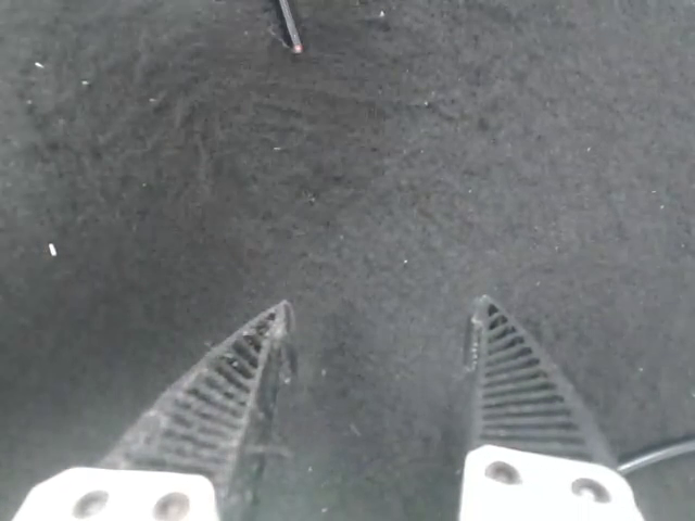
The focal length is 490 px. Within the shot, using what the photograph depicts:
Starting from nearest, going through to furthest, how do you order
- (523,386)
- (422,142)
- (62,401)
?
(523,386), (62,401), (422,142)

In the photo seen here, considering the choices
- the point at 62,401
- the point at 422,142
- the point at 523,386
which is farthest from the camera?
the point at 422,142

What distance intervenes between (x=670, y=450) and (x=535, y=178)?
0.312 feet

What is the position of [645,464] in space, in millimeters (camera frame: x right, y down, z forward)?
(94, 65, 152)

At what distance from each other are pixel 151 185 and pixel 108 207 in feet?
0.045

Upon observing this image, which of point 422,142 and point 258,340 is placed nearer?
point 258,340

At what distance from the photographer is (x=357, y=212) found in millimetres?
152

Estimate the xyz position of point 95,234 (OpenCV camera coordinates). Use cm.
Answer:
(-7.0, -0.5, 14.1)

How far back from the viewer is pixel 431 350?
0.489 ft

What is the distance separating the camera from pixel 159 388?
5.40 inches

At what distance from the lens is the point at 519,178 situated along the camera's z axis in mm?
161

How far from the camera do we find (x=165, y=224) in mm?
144

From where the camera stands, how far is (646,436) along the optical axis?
15.4cm

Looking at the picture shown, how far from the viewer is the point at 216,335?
14.1cm

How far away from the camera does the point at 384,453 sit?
0.469ft

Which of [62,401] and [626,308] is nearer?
[62,401]

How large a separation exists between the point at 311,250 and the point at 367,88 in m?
0.056

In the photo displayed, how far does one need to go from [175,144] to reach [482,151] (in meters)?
0.096

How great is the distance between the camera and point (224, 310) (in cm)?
14.2

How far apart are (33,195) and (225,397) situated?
0.297ft

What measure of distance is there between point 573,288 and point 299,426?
0.096 metres

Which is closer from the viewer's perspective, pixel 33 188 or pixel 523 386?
pixel 523 386

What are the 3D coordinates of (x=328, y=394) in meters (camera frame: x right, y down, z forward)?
(-0.004, 0.041, 0.143)
